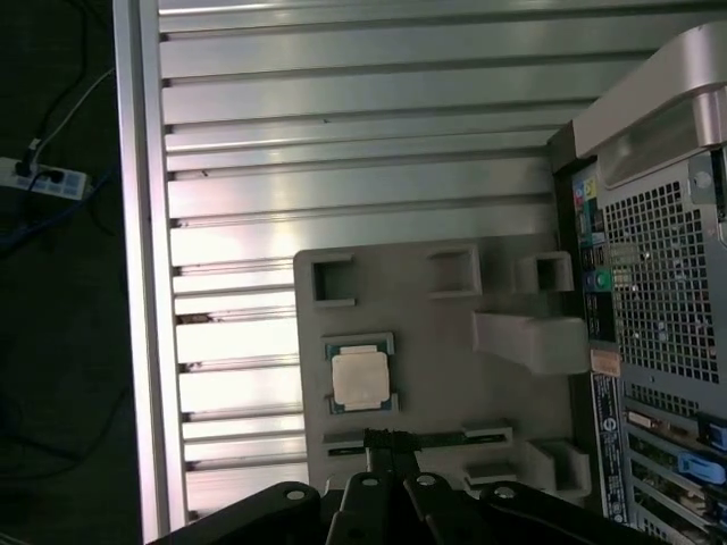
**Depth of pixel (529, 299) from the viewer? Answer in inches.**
14.4 inches from the camera.

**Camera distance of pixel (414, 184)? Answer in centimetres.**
37.4 centimetres.

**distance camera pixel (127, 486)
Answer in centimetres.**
About 114.5 centimetres.

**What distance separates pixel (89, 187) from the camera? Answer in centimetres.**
It's about 115.8 centimetres away.

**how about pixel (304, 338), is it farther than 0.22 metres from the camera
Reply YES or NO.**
YES

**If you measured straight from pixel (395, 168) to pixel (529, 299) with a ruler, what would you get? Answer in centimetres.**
It's about 15.4 centimetres.

